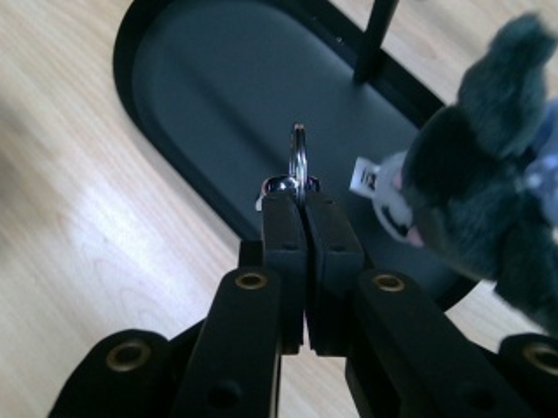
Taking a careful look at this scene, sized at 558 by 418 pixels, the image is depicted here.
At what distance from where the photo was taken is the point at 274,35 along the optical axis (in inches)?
11.09

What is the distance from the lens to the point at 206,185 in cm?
27.4

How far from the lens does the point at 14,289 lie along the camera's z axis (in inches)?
10.87

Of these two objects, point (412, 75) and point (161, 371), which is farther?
point (412, 75)

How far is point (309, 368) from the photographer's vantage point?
0.258m

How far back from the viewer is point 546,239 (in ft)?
0.423

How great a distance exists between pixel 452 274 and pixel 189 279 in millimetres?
181

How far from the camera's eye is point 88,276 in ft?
0.898

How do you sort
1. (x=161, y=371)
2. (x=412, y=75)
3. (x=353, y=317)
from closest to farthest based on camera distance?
(x=161, y=371)
(x=353, y=317)
(x=412, y=75)

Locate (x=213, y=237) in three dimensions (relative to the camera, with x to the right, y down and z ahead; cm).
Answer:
(-4.7, 2.1, 27.2)

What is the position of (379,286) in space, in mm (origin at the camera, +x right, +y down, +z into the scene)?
(19, 15, 73)

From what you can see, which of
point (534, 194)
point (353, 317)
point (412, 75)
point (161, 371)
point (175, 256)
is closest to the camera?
point (161, 371)

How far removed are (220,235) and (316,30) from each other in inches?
6.56

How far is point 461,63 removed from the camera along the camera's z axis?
0.906 feet

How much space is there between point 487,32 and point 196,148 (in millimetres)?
228

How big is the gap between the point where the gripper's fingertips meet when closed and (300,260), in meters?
0.035

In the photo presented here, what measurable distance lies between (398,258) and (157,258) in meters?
0.170

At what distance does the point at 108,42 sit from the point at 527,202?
0.988 ft

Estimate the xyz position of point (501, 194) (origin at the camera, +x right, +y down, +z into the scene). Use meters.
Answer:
(0.077, -0.005, 0.134)

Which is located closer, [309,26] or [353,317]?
[353,317]

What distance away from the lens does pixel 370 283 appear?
0.073m

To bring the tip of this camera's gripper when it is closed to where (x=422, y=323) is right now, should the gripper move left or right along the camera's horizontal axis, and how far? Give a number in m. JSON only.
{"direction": "right", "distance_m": 0.018}

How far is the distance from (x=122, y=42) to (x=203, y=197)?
0.129m

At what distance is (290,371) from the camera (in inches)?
10.17

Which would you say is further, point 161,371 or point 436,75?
point 436,75

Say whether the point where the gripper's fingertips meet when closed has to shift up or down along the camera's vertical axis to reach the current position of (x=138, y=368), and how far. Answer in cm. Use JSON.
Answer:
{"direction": "down", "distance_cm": 1.7}

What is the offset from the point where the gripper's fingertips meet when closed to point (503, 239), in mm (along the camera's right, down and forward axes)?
(75, 4, 25)
